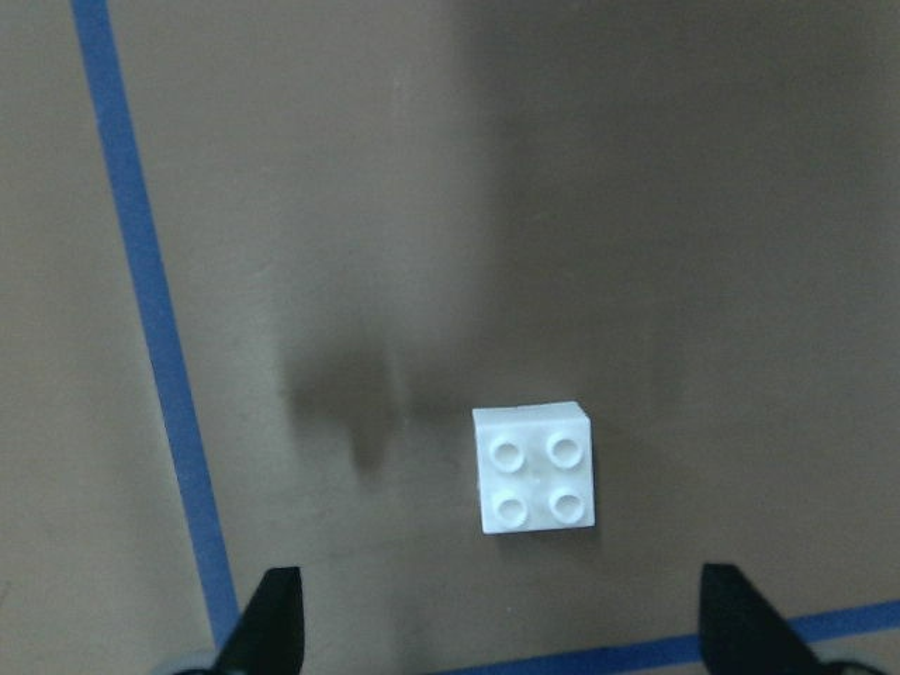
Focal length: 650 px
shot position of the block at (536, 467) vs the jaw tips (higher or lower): Higher.
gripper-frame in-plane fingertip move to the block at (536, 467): 10 mm to the right, then 22 mm up.
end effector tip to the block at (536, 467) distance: 29 mm.
